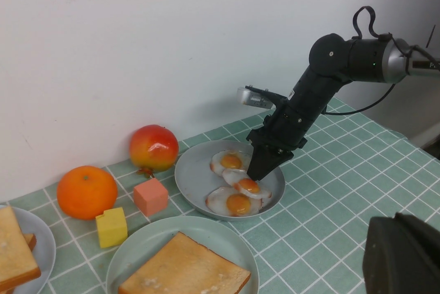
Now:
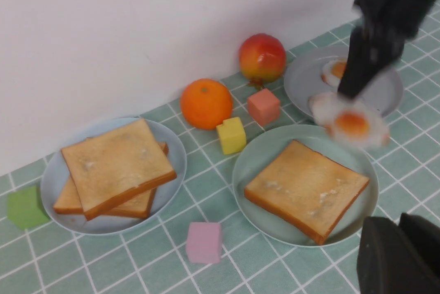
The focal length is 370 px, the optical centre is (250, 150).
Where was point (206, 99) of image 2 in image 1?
[87, 187]
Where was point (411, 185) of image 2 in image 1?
[289, 277]
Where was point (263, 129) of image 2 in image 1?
[147, 220]
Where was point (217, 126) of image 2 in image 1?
[97, 217]
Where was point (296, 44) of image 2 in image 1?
[190, 135]
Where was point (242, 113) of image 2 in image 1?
[127, 201]
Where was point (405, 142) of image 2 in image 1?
[285, 234]
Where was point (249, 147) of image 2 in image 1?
[130, 240]
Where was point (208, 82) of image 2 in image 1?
[91, 169]
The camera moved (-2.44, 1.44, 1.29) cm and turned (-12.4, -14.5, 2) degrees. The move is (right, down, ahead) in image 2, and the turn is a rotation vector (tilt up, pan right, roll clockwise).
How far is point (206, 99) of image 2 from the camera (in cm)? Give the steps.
Same point in image 1: (87, 187)
Lens distortion: small
Without the rotation = (87, 187) rotated by (12.4, 14.5, -2) degrees = (190, 110)
Parallax in x = 190 - 206 = -16 px
Pixels from centre = 190 - 250 = -60 px
Depth = (focal length * move right - pixels from centre * move ahead) / parallax = (370 * (-2.44) - (-60) * 1.29) / (-16) = (-902.8 - (-77.4)) / (-16) = -825.4 / (-16) = 51.6 cm
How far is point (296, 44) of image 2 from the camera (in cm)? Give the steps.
Same point in image 1: (190, 135)
Lens distortion: small
Without the rotation = (190, 135) rotated by (12.4, 14.5, -2) degrees = (282, 53)
Parallax in x = 282 - 296 = -14 px
Pixels from centre = 282 - 250 = 32 px
Depth = (focal length * move right - pixels from centre * move ahead) / parallax = (370 * (-2.44) - 32 * 1.29) / (-14) = (-902.8 - 41.28) / (-14) = -944.08 / (-14) = 67.4 cm
